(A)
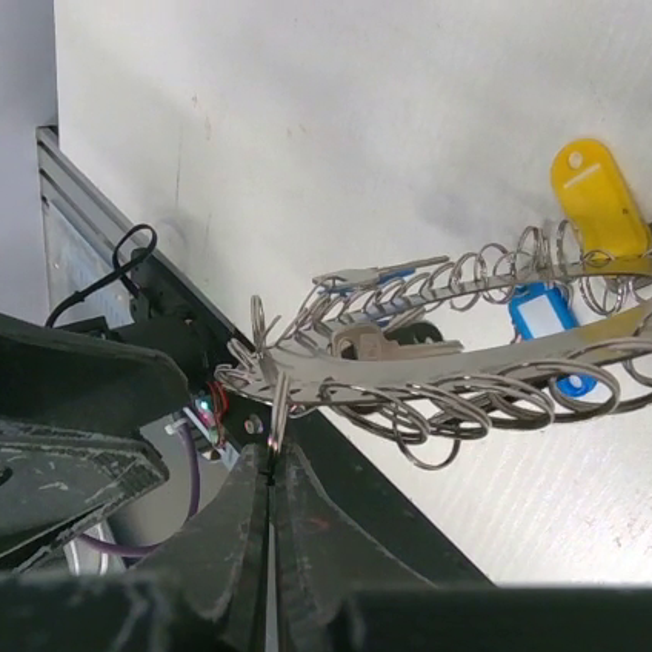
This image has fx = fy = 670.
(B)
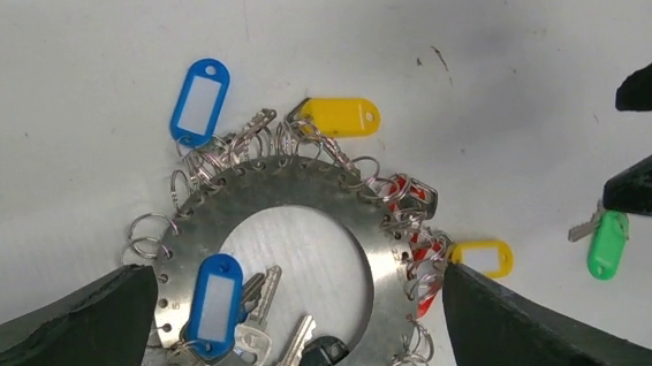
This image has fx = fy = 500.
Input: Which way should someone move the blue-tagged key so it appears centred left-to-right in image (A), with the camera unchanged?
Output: left
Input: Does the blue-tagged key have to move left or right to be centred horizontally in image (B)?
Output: right
